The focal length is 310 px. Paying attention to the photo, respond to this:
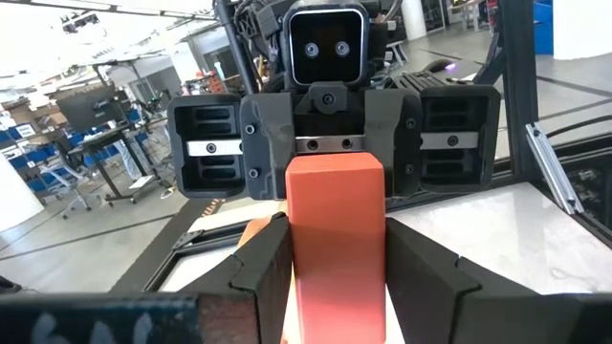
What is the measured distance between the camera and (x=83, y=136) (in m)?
3.756

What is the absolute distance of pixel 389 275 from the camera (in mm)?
94

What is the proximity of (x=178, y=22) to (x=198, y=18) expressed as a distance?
1.032 feet

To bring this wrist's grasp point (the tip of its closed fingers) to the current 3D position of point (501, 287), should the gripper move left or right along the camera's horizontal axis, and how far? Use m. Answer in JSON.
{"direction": "right", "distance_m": 0.027}

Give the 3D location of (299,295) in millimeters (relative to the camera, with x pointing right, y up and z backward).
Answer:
(-3, -39, -100)

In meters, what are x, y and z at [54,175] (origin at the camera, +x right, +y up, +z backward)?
(-3.415, -0.007, -4.106)

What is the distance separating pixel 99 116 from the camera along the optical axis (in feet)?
11.983

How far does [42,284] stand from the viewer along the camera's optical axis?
268.5cm

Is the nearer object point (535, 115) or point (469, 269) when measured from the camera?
point (469, 269)

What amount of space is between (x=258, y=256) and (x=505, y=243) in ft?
1.507

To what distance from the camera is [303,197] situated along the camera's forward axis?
92 millimetres

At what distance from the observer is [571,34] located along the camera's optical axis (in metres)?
3.327

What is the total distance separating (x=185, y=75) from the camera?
16.188 ft

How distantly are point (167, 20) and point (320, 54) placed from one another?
540.3 cm

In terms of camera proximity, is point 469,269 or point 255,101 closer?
point 469,269

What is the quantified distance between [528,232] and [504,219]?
41mm

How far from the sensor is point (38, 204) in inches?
175.69

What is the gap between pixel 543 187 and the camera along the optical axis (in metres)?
0.500

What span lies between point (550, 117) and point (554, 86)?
0.780m

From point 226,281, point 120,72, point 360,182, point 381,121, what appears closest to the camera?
point 226,281

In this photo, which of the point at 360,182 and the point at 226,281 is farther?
the point at 360,182

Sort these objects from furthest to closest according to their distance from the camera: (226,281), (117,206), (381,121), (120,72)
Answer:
(120,72), (117,206), (381,121), (226,281)

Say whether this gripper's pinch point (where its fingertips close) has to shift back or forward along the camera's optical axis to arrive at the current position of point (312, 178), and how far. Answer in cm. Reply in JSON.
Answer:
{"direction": "back", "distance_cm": 1.8}

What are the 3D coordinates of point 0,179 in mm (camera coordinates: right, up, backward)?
(-4178, -59, -4161)

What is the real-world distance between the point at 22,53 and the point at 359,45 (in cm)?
581.0

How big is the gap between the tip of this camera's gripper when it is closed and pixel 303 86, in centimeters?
11.2

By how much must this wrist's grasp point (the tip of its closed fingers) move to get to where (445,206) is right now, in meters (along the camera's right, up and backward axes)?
(0.229, -0.037, -0.433)
